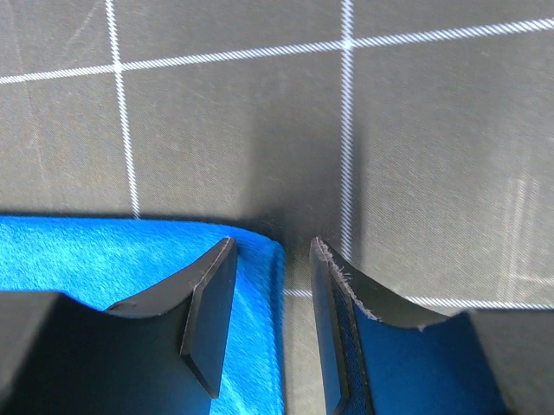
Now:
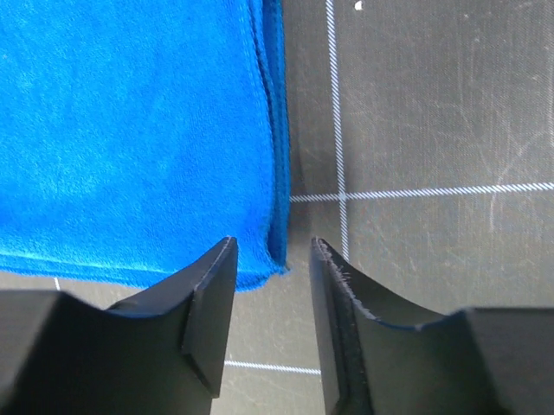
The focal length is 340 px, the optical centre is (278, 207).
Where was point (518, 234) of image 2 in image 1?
out of view
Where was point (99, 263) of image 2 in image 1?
out of view
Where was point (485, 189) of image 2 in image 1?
out of view
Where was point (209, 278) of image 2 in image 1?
on the gripper
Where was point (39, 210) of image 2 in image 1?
out of view
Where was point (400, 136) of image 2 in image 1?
out of view
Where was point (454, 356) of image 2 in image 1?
on the gripper
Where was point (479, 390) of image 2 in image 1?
on the gripper
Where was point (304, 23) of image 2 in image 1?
out of view
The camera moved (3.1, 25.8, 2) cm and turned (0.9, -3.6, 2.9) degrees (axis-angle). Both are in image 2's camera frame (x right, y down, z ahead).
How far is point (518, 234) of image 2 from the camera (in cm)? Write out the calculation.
Same point in image 1: out of view, so can't triangulate
Depth by eye: about 15.8 cm
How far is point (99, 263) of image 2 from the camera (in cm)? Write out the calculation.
Same point in image 1: out of view, so can't triangulate
Depth by eye: about 21.2 cm
